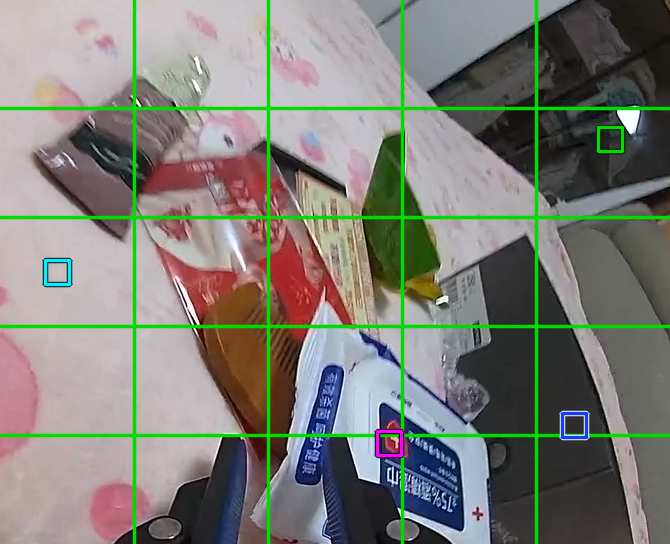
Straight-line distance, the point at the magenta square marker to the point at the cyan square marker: 13.7cm.
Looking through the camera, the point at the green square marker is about 193.7cm away.
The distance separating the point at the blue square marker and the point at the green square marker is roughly 236.9cm.
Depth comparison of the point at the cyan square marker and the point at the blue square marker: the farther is the point at the blue square marker.
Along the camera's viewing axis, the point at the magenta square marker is 16.0cm out.
